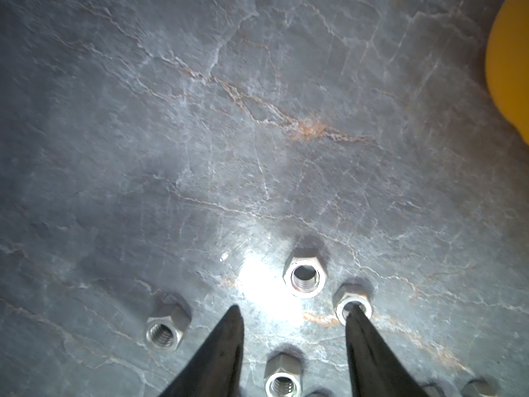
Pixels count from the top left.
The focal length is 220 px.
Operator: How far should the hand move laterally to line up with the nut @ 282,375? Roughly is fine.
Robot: 7 millimetres to the left
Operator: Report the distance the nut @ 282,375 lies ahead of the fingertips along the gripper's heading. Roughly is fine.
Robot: approx. 19 millimetres
